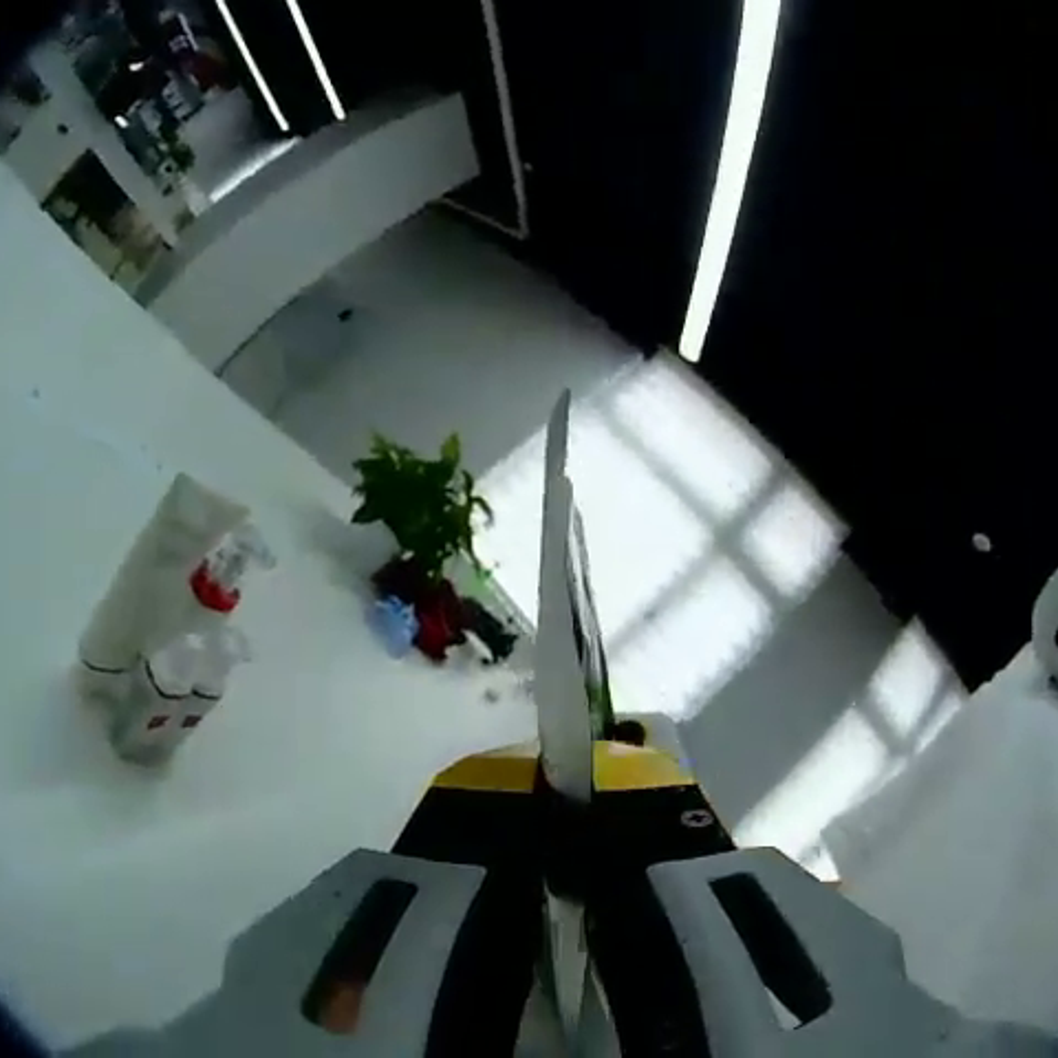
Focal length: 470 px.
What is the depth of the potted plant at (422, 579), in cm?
109.4
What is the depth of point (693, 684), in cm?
223.9
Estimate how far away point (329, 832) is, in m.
0.326
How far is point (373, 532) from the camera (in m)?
1.136
